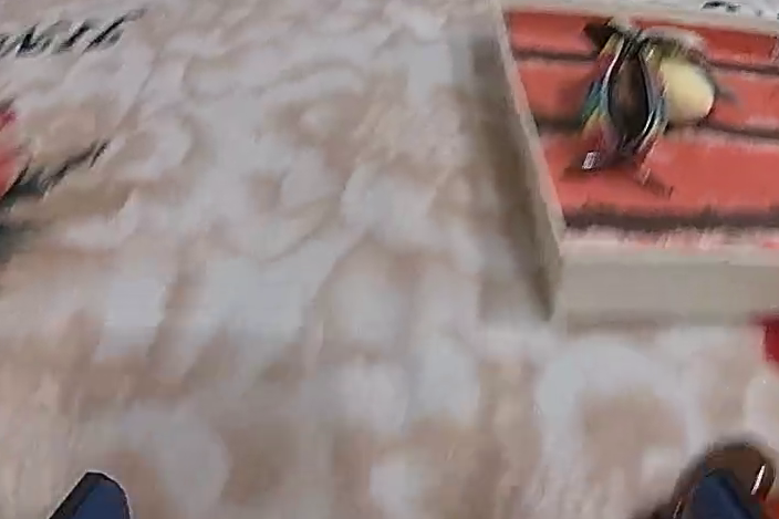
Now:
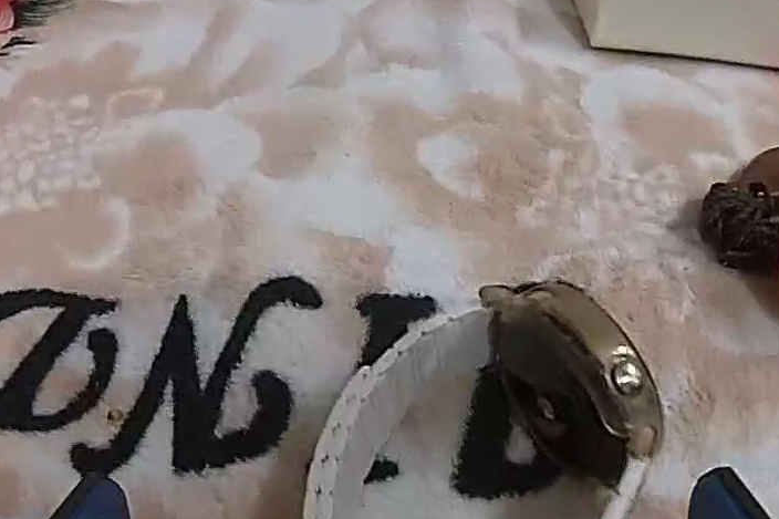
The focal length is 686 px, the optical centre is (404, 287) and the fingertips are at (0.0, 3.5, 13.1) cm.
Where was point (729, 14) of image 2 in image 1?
[696, 283]
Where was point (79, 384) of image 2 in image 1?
out of view
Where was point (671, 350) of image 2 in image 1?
out of view
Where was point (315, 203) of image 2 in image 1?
out of view
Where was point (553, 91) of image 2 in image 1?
[509, 395]
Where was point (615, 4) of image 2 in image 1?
[576, 283]
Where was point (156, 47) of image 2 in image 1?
[118, 318]
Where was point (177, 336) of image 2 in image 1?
out of view
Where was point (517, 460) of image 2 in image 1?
out of view
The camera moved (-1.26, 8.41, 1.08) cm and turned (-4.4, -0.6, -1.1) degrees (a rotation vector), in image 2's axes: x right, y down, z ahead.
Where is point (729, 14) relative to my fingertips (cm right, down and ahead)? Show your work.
Match in image 1: (696, 283)
Lens distortion: too large to triangulate
Depth ≈ 21.9 cm
Right of the camera ≈ 12.1 cm
Down from the camera ≈ -10.1 cm
Offset = (right, down, depth) - fingertips = (12.1, -10.1, 21.9) - (0.0, 3.5, 13.1) = (12.1, -13.6, 8.8) cm
Between the fingers? no
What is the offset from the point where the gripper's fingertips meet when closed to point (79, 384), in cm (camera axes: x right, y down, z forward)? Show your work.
Match in image 1: out of view, so can't triangulate
Depth ≈ 14.9 cm
Right of the camera ≈ -7.7 cm
Down from the camera ≈ 2.3 cm
Offset = (right, down, depth) - fingertips = (-7.7, 2.3, 14.9) - (0.0, 3.5, 13.1) = (-7.7, -1.2, 1.8) cm
Between the fingers? no
